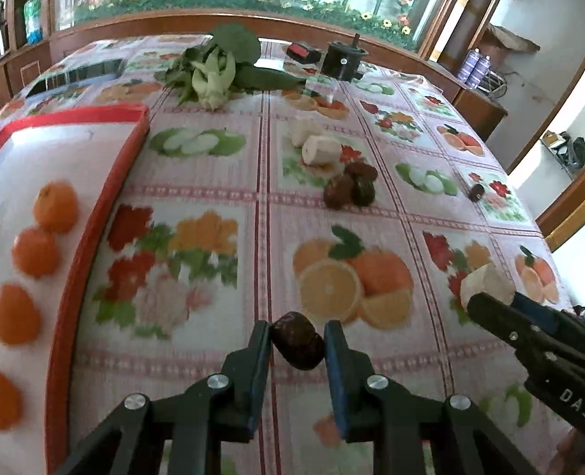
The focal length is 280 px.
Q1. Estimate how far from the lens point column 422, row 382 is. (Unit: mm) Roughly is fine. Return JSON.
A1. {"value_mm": 143}

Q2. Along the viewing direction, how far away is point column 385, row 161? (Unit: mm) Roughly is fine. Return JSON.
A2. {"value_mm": 275}

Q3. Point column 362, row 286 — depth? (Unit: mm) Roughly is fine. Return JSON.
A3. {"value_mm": 176}

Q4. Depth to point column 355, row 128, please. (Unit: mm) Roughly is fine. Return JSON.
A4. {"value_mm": 302}

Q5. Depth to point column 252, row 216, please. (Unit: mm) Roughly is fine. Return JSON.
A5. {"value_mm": 188}

